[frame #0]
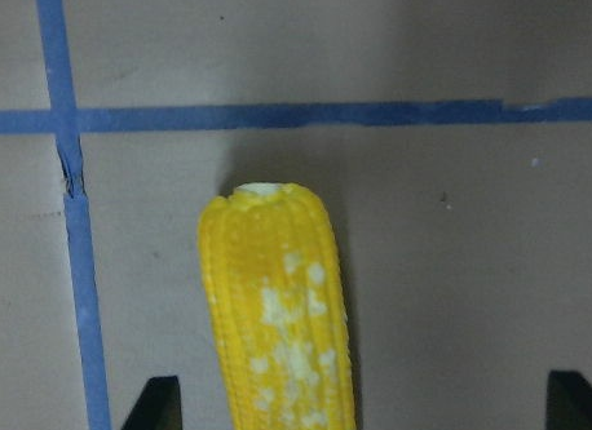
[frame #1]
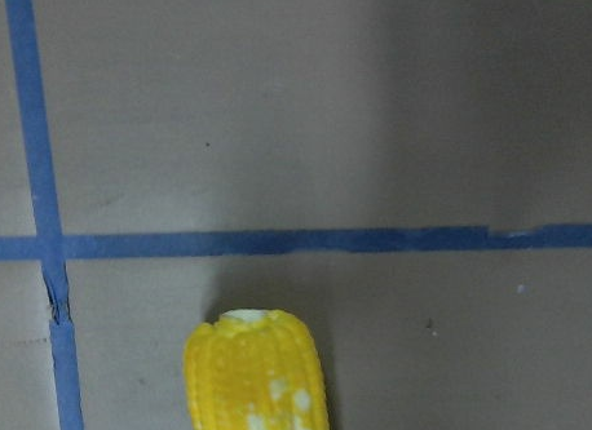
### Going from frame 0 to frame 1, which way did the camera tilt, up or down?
Up.

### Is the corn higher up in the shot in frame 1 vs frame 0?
No.

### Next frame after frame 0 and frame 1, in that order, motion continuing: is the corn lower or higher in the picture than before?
Lower.

